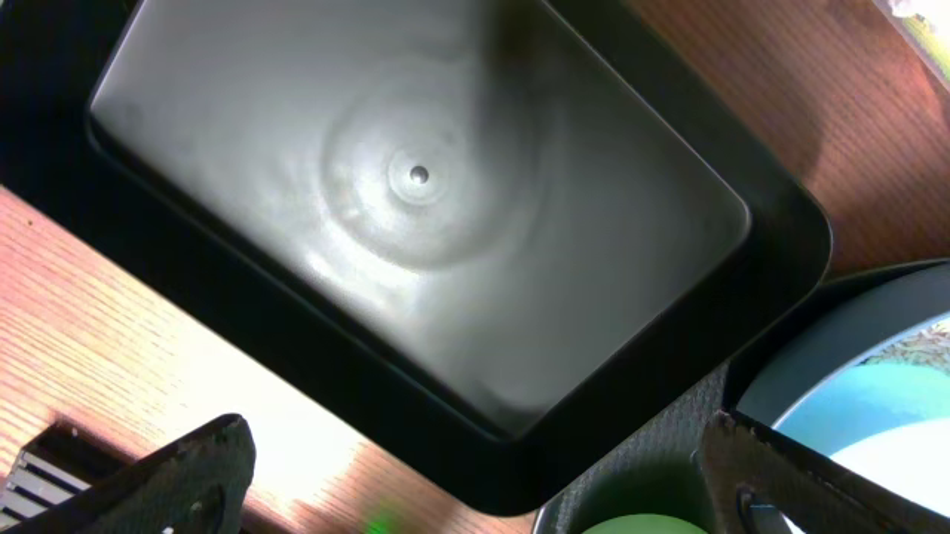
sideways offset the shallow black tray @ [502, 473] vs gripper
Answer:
1.2cm to the right
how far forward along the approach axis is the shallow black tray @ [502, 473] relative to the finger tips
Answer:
9.8cm
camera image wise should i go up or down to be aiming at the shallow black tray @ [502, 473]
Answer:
down
